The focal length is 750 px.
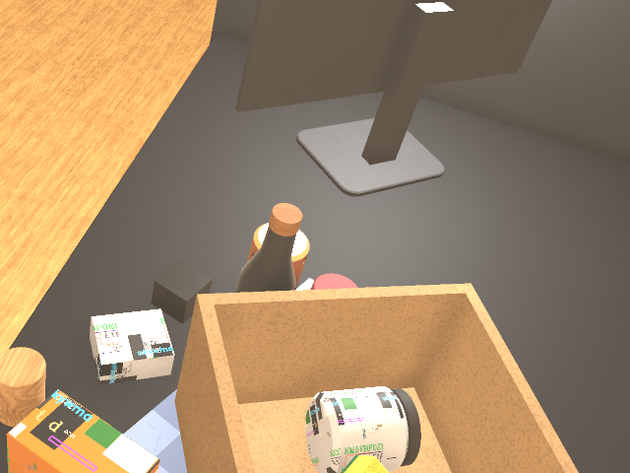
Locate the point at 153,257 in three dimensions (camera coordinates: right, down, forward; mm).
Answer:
(-208, 27, 963)

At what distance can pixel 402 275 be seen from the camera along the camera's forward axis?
1.06 meters

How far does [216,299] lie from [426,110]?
836 millimetres

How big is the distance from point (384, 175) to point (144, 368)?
1.812ft

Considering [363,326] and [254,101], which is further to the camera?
[254,101]

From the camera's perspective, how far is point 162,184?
1.07 metres

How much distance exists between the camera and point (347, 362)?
82.8 centimetres

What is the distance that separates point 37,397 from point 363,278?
0.46m

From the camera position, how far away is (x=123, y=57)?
2.99m

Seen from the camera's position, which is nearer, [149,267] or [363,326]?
[363,326]

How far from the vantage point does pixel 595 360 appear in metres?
1.03

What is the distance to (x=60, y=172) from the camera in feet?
7.84

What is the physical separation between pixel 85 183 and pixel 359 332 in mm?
1787

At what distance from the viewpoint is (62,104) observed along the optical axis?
2659 mm

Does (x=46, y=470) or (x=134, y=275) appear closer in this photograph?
(x=46, y=470)

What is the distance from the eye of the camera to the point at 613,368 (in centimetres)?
102.3

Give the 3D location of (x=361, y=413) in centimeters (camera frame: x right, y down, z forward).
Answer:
(4.7, 17.6, 74.8)
